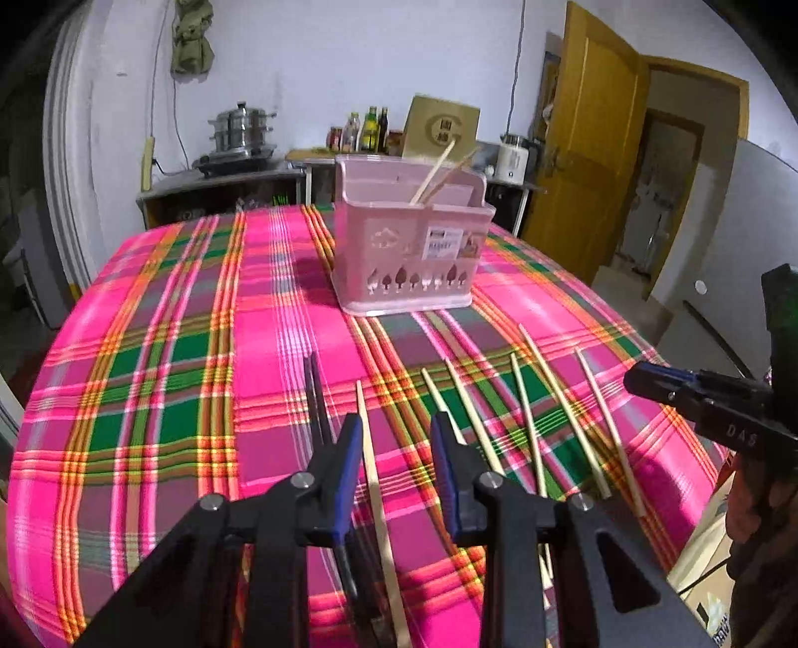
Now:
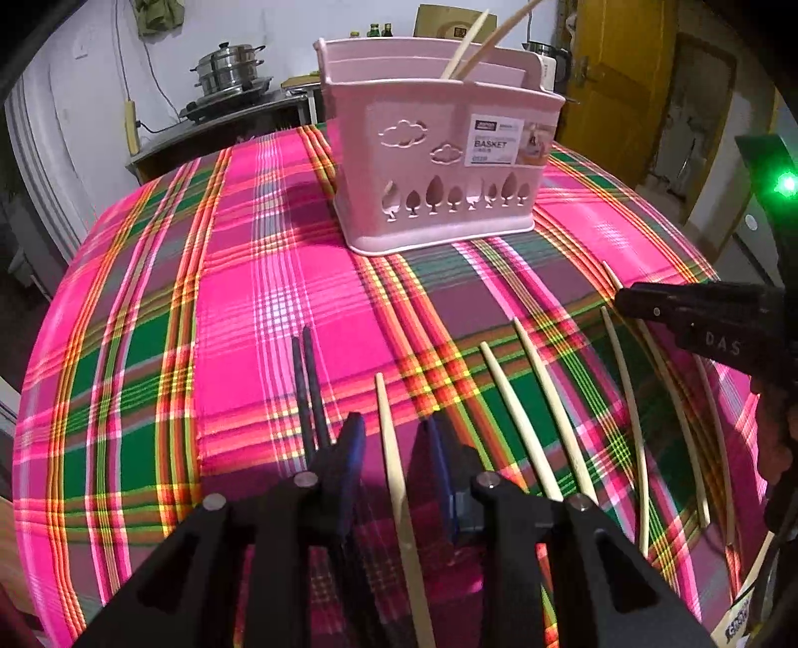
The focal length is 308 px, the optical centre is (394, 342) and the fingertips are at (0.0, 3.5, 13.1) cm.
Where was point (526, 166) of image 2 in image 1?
[465, 259]
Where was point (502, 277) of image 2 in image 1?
[441, 335]
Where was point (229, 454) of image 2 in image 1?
[258, 420]
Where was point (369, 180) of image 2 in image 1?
[360, 266]
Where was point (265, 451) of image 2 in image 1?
[283, 419]
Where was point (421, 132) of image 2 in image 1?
[395, 238]
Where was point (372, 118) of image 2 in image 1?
[366, 228]
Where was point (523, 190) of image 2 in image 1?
[462, 276]
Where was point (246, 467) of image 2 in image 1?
[269, 427]
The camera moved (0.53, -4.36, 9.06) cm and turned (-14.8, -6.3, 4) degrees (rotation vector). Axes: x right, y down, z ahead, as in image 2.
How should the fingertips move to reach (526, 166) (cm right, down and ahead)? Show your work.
Match in image 1: (465, 259)
Lens distortion: too large to triangulate
Estimated depth ≈ 16.6 cm
Right of the camera ≈ 8.8 cm
Down from the camera ≈ -11.7 cm
Offset = (right, down, depth) - fingertips = (8.8, -11.7, 16.6) - (0.0, 3.5, 13.1) = (8.8, -15.2, 3.5) cm
Between the fingers? no
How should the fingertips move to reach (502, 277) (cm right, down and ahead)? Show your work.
Match in image 1: (441, 335)
Lens distortion: too large to triangulate
Estimated depth ≈ 17.7 cm
Right of the camera ≈ 6.6 cm
Down from the camera ≈ -4.0 cm
Offset = (right, down, depth) - fingertips = (6.6, -4.0, 17.7) - (0.0, 3.5, 13.1) = (6.6, -7.5, 4.6) cm
Between the fingers? no
